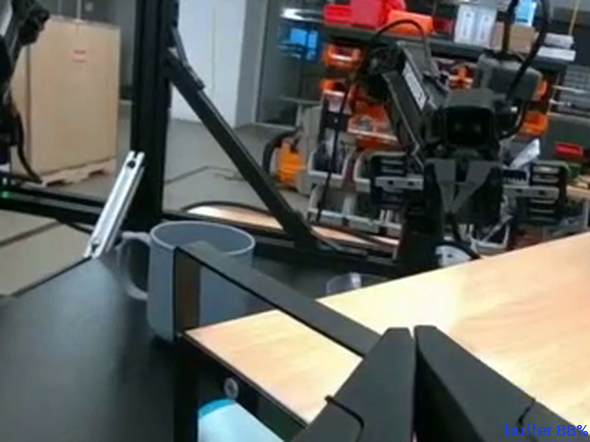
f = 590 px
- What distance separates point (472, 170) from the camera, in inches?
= 20.6
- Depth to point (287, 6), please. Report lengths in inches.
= 187.7
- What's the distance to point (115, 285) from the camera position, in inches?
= 24.1
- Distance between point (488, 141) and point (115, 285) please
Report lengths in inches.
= 15.4
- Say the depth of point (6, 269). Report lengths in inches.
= 106.9
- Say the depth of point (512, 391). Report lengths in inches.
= 2.8
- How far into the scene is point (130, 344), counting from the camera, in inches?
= 19.7
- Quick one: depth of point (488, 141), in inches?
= 21.3
